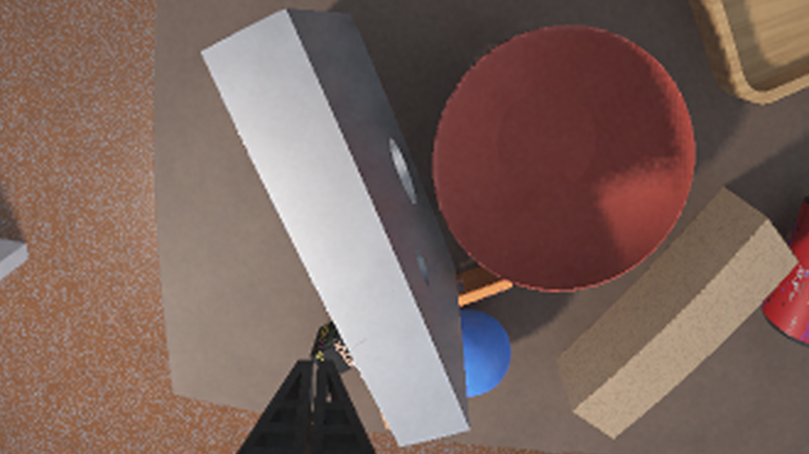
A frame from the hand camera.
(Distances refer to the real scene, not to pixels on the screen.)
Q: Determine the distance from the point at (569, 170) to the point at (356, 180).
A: ~0.221 m.
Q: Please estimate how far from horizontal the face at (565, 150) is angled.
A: ~0 degrees.
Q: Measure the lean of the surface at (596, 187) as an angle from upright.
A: ~52 degrees.
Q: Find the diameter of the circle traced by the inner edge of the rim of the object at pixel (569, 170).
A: ~0.162 m.
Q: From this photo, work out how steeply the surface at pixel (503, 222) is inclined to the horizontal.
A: ~47 degrees.
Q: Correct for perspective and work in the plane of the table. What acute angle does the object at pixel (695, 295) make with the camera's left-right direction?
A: ~53 degrees.
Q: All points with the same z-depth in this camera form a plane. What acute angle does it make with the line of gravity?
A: ~68 degrees.
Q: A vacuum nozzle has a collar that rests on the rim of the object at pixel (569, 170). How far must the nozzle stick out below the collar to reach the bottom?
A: ~0.067 m.
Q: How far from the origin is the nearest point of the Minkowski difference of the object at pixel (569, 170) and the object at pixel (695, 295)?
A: ~0.055 m.
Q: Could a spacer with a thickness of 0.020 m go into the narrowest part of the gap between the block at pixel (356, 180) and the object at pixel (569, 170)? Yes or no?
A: No.
